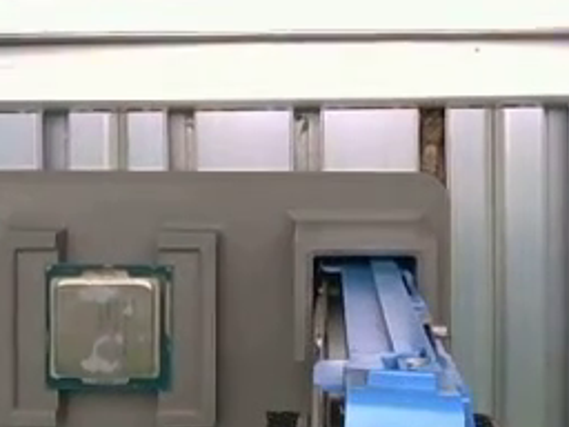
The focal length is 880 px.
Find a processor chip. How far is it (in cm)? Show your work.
Pixel: (110, 343)
Opposite edges: (108, 265), (108, 388)
Span in pixels = 388 - 265 = 123 px
Physical span ~ 3.6 cm
Depth = focal length * physical span / span in pixels = 880 * 3.6 / 123 = 25.8 cm
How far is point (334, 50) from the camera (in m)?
0.280
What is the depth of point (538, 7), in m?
0.280
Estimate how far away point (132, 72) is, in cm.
27.9
